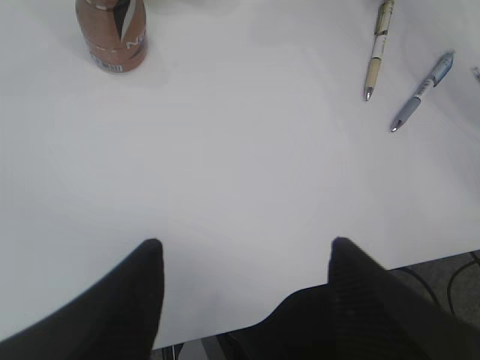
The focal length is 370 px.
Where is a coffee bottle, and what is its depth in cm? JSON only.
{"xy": [112, 34], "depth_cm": 30.5}
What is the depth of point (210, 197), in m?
0.381
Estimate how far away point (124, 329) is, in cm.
8.5
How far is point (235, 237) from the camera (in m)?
0.380
